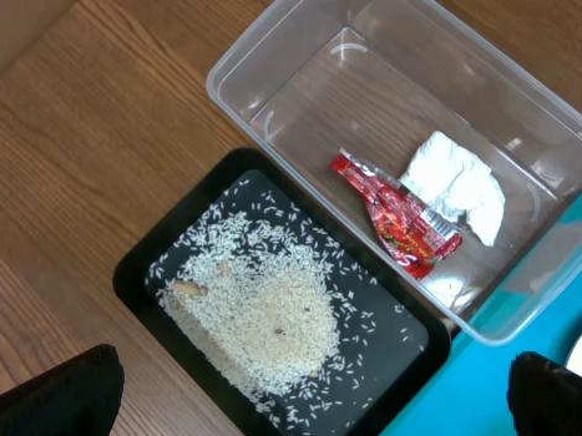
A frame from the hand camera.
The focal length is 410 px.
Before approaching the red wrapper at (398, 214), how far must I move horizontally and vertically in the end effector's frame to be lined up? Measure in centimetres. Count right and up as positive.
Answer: [+7.2, -8.0]
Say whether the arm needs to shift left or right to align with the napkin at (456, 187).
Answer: right
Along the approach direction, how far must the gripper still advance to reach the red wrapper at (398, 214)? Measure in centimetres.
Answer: 26.2
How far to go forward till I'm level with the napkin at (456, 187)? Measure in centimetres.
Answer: 27.8
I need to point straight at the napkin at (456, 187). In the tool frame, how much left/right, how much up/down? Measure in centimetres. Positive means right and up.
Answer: [+12.7, -5.9]
